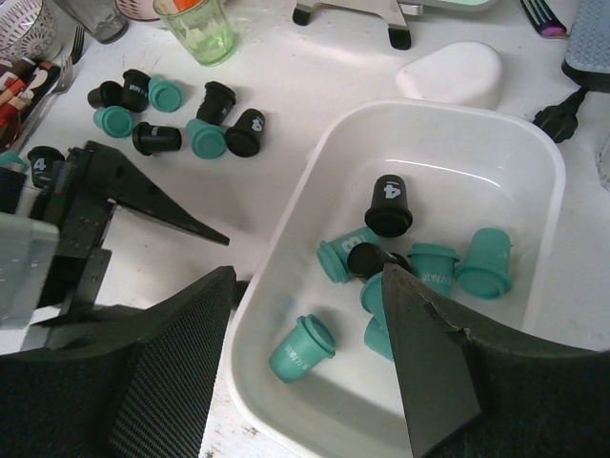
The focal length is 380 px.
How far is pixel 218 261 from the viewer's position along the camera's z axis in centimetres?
33.9

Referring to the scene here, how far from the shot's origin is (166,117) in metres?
0.44

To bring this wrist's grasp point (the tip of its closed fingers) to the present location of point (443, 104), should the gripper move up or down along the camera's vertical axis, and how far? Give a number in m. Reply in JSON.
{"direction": "up", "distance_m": 0.110}

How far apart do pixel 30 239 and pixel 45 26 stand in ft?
1.81

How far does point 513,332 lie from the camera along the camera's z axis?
81 millimetres

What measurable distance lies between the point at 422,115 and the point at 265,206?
0.16 meters

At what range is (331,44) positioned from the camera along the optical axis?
419mm

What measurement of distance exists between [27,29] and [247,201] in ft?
1.42

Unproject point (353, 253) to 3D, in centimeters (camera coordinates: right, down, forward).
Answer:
(3.2, 1.6, 26.6)

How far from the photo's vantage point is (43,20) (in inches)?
20.40

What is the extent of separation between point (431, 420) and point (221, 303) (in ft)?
0.26

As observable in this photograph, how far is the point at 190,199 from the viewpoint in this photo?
0.38 metres

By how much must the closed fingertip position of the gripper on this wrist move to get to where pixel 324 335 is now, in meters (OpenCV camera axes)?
(0.018, 0.056, 0.116)

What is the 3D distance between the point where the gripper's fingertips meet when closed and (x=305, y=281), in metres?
0.15

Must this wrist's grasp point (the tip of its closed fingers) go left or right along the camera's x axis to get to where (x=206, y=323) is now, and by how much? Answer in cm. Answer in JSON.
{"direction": "left", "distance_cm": 2.6}

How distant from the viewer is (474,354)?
0.07m

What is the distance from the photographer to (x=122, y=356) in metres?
0.07

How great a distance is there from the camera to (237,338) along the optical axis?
0.780ft

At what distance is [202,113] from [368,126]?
0.626 feet

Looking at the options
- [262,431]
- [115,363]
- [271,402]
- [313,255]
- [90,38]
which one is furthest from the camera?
[90,38]

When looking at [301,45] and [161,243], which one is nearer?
[161,243]

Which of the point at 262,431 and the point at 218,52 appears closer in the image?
the point at 262,431

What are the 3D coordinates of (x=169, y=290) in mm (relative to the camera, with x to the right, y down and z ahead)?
(-126, 54, 340)

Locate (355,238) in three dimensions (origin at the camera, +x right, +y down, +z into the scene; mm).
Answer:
(36, 5, 282)

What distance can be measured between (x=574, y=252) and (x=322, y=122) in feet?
0.79

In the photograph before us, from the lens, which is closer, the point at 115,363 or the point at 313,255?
the point at 115,363

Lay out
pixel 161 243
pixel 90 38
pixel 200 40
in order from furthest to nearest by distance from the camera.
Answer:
pixel 90 38, pixel 200 40, pixel 161 243
